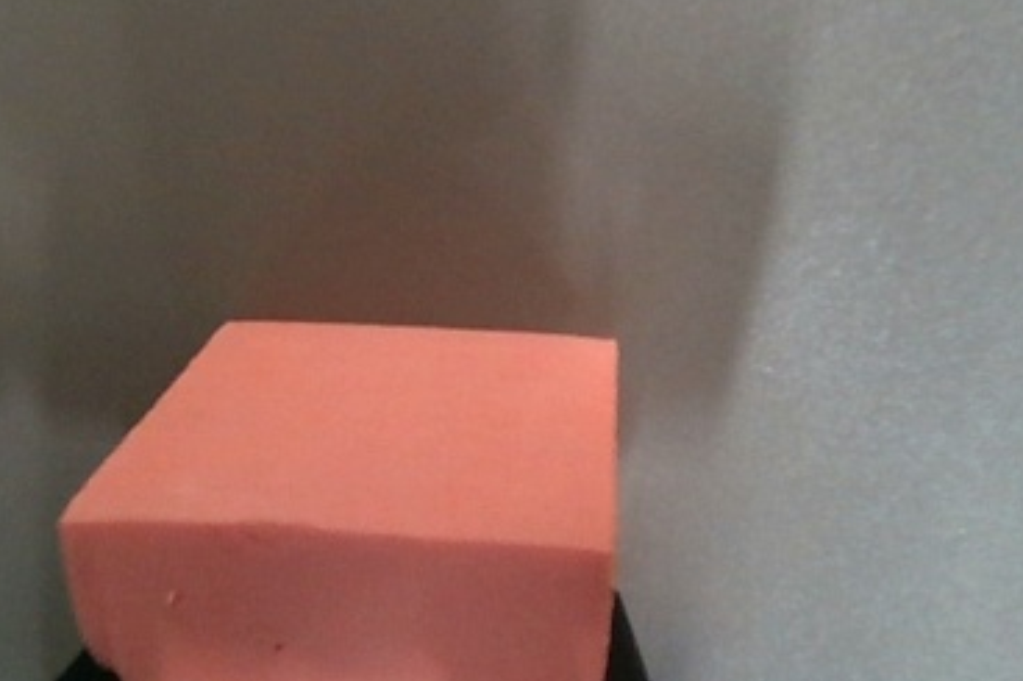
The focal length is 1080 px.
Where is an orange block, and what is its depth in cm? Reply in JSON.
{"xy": [337, 560], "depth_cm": 10.8}
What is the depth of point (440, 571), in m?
0.107
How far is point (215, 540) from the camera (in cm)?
11.0
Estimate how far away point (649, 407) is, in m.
0.165
